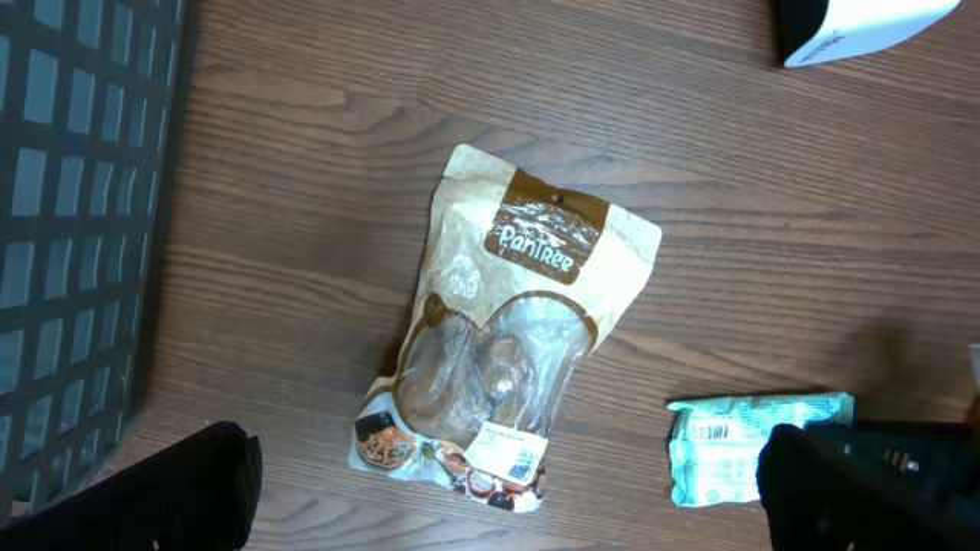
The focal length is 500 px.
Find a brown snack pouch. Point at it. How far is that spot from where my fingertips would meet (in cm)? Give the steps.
Where the fingertips would meet: pixel (487, 452), depth ≈ 9.5 cm
Brown snack pouch: pixel (539, 253), depth ≈ 33.3 cm
Forward = object depth − fingertip depth = 33.3 − 9.5 = 23.8 cm
Right of the fingertips ≈ 3.3 cm
Down from the fingertips ≈ -4.9 cm
Total distance = √(forward² + right² + down²) = √(23.8² + 3.3² + (-4.9)²) = 24.5 cm
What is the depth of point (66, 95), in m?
0.20
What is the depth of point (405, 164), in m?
0.34
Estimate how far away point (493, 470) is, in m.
0.33
